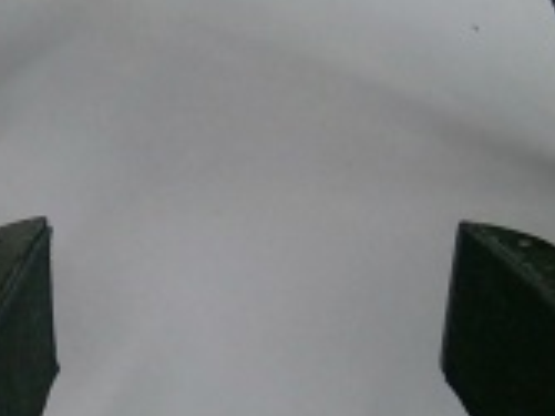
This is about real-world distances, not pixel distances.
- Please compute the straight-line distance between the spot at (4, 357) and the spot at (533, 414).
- The spot at (4, 357) and the spot at (533, 414) sit about 6.2 cm from each other.
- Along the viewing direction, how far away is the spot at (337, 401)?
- In this image, the depth of the spot at (337, 401) is roughly 19.9 cm.
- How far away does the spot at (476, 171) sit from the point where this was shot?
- The camera sees the spot at (476, 171) at a depth of 28.7 cm.
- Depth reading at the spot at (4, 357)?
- The distance between the lens and the spot at (4, 357) is 7.6 cm.
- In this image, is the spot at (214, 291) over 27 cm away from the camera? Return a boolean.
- False
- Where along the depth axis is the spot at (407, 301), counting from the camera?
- The distance from the camera to the spot at (407, 301) is 23.3 cm.
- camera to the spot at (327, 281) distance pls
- The distance from the camera to the spot at (327, 281) is 22.3 cm.
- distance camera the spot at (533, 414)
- The camera sees the spot at (533, 414) at a depth of 8.8 cm.
